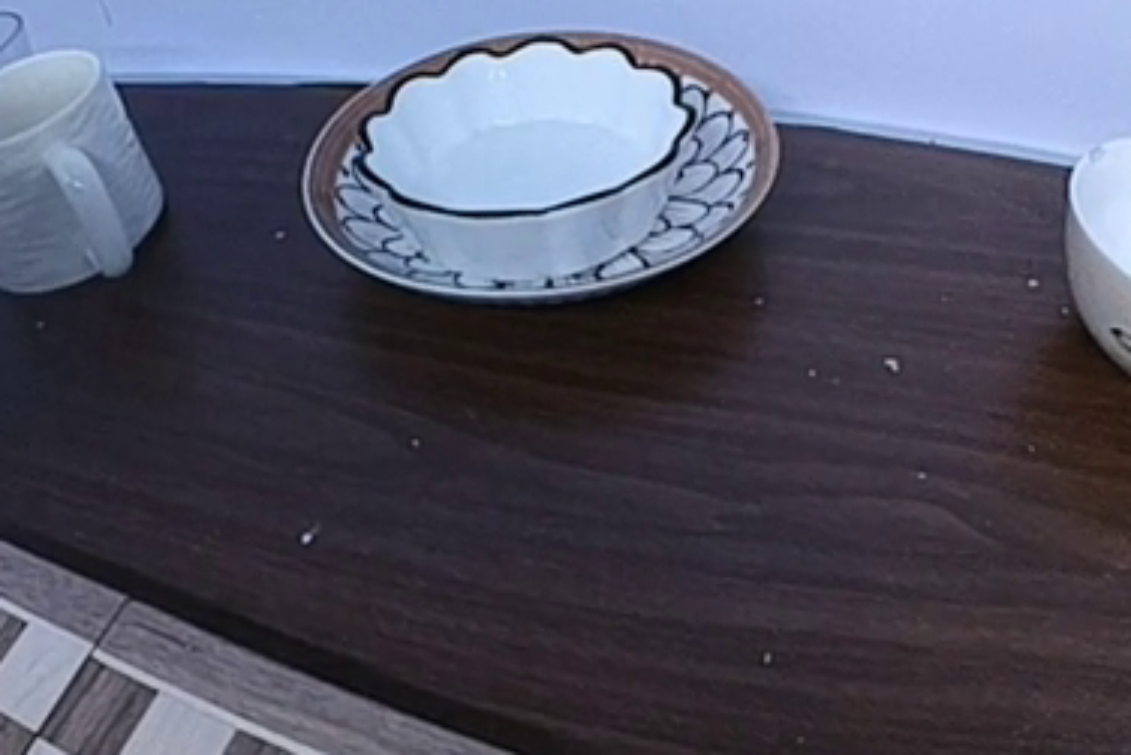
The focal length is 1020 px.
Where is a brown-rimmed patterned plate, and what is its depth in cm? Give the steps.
Location: (729, 151)
Edges: (305, 166), (777, 166)
Span in pixels = 777 - 305 = 472 px
Real span ≈ 20.5 cm
Depth = focal length * real span / span in pixels = 1020 * 20.5 / 472 = 44.3 cm
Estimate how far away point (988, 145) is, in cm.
49.3
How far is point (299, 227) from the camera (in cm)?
47.1
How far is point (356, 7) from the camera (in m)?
0.558
